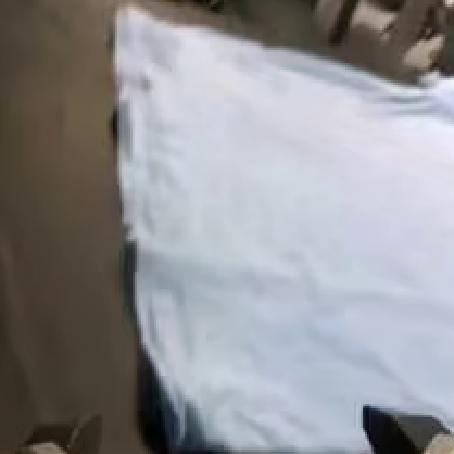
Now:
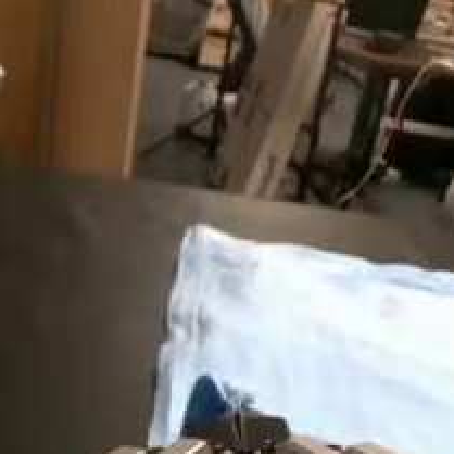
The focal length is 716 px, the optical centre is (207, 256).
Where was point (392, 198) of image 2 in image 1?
[265, 3]
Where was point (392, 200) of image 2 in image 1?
[265, 6]
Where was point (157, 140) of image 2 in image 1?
out of view
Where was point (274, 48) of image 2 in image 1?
out of view
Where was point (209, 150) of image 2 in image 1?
out of view
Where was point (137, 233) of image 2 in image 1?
[19, 19]
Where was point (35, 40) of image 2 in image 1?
out of view
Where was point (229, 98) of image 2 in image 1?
out of view
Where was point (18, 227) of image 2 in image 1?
out of view
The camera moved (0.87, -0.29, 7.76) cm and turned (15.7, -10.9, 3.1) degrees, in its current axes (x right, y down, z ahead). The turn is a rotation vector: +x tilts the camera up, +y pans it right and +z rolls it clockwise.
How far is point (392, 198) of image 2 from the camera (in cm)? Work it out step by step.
Same point in image 1: (265, 3)
Lens distortion: small
With the camera's turn undone = (265, 3) rotated by (-15.7, 10.9, -3.1) degrees = (391, 199)
Parallax in x = 391 - 392 = -1 px, too small to triangulate
Depth ≈ 359.1 cm
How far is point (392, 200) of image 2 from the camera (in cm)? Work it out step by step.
Same point in image 1: (265, 6)
Lens distortion: small
With the camera's turn undone = (265, 6) rotated by (-15.7, 10.9, -3.1) degrees = (391, 201)
Parallax in x = 391 - 392 = -1 px, too small to triangulate
Depth ≈ 355.3 cm
